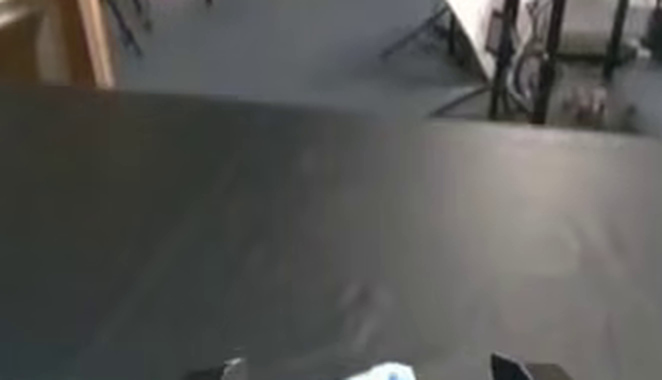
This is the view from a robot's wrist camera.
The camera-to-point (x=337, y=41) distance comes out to three hundred sixty centimetres.
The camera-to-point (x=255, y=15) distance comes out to four hundred four centimetres.
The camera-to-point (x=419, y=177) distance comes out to forty-seven centimetres.
